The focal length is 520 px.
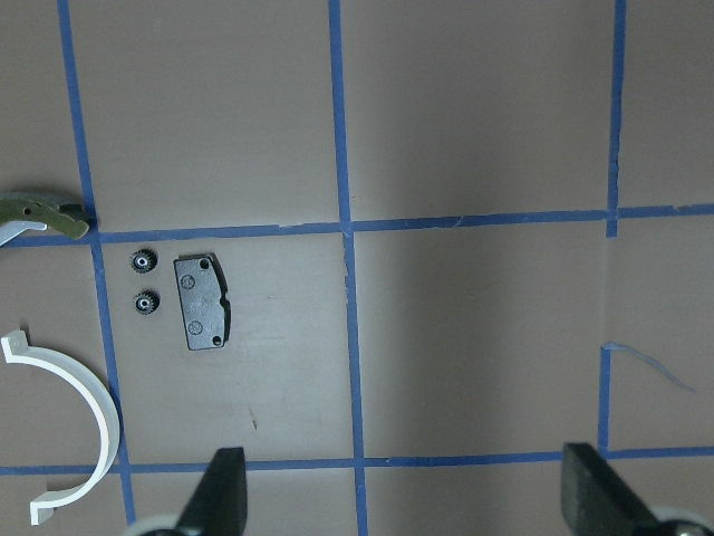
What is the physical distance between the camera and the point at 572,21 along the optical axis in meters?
0.44

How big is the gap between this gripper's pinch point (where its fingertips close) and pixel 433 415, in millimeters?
364

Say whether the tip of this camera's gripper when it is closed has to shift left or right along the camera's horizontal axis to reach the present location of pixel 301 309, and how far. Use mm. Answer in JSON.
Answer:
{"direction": "left", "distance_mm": 68}

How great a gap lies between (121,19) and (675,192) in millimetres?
517

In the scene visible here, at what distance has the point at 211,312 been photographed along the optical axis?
489 millimetres

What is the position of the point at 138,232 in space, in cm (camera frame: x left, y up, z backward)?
(20.8, 3.5, -48.7)

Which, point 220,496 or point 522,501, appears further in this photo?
point 522,501

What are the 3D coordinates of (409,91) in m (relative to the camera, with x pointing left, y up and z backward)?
(-0.044, 0.158, -0.457)

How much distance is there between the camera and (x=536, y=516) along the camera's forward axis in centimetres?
52.4

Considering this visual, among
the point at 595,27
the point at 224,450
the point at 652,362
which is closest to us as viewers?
the point at 224,450

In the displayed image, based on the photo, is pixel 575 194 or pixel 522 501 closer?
pixel 575 194

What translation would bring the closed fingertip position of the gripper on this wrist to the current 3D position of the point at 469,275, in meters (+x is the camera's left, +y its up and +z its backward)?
(-0.090, 0.053, -0.323)

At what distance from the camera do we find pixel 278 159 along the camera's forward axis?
1.546 ft

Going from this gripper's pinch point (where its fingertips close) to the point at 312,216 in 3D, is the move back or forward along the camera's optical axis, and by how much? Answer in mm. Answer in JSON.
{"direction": "forward", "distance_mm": 319}

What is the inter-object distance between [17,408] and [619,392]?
598 millimetres

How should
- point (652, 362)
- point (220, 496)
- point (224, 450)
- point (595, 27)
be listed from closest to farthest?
point (220, 496), point (224, 450), point (595, 27), point (652, 362)

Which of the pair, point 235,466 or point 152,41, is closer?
point 235,466

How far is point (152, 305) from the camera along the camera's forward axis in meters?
0.49

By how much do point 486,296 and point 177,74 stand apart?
34.6cm

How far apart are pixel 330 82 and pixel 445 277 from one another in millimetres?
205

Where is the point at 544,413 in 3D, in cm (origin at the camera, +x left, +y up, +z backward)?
(-18.0, -14.0, -50.5)

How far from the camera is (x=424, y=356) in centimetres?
49.9

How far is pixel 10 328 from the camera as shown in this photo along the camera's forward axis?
0.51 m

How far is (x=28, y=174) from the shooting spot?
48.1 cm

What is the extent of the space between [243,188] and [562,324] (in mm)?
325

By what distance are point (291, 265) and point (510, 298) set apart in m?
0.21

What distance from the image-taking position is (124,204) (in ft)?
1.59
